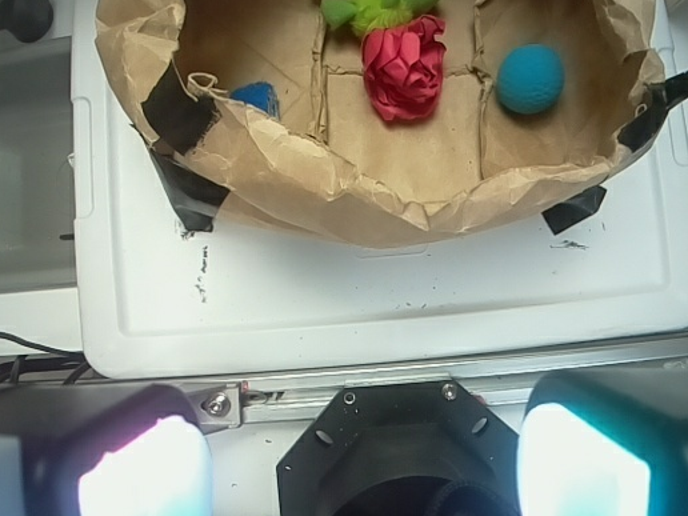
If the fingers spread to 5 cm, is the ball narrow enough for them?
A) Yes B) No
A
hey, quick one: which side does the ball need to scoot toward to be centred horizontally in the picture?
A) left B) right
A
